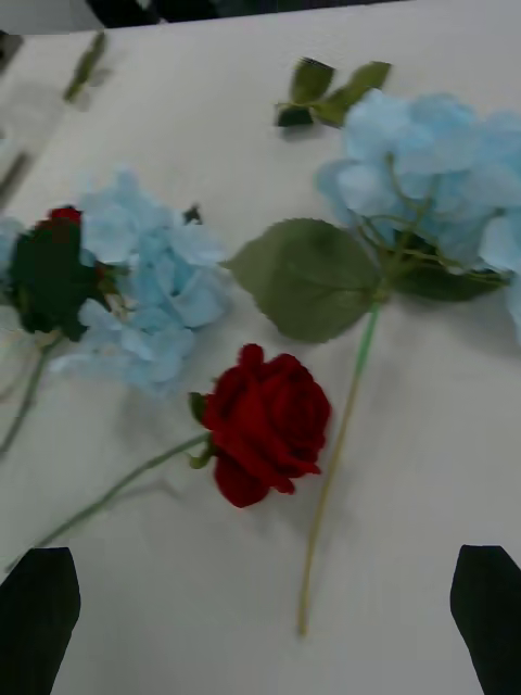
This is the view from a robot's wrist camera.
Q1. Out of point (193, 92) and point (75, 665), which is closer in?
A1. Point (75, 665)

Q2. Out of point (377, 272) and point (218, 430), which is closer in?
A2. Point (218, 430)

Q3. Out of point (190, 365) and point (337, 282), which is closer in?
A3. Point (337, 282)

